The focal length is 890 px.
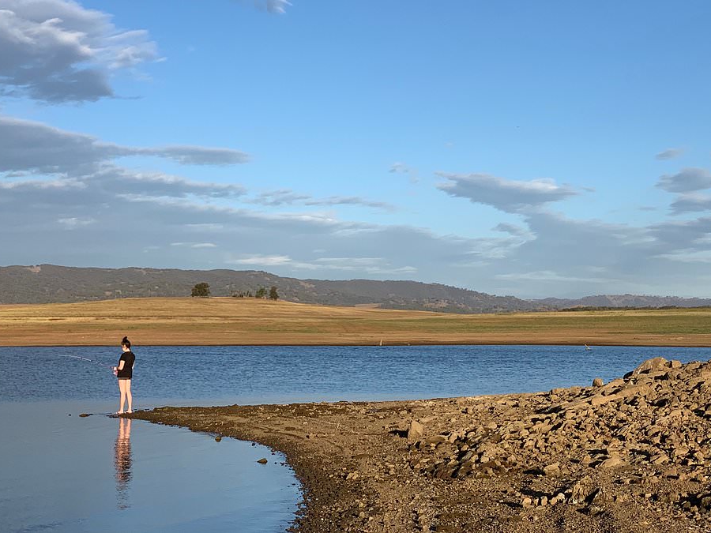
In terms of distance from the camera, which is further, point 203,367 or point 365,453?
point 203,367

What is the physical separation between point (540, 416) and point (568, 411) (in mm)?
735

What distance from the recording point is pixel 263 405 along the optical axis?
2707 centimetres

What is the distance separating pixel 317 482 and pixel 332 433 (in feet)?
17.7

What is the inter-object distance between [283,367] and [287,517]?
33.4 meters

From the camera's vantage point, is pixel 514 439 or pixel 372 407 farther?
pixel 372 407

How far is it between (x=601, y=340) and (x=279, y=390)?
163 ft

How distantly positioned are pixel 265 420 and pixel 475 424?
6.31 m

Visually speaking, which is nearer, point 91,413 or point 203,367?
point 91,413

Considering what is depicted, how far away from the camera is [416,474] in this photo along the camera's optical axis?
50.0 ft

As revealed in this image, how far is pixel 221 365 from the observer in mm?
46745

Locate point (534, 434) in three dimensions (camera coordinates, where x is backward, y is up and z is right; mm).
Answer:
(-16563, -3145, 3343)

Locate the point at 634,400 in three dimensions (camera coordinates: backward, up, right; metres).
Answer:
(-18.80, -2.86, 5.95)

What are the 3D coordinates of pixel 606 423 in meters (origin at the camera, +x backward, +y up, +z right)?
(-16.95, -3.02, 4.81)

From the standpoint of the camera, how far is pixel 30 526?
40.4 feet

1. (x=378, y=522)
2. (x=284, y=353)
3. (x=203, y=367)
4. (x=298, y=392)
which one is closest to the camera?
(x=378, y=522)

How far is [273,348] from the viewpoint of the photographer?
66.4 meters

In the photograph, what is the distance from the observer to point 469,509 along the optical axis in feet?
40.9

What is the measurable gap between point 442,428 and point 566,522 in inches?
334

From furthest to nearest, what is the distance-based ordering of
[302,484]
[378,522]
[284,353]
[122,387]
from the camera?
[284,353] > [122,387] > [302,484] > [378,522]

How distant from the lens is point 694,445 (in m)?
14.3

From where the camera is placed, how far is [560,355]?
5921 centimetres

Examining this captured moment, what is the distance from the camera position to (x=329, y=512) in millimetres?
13123
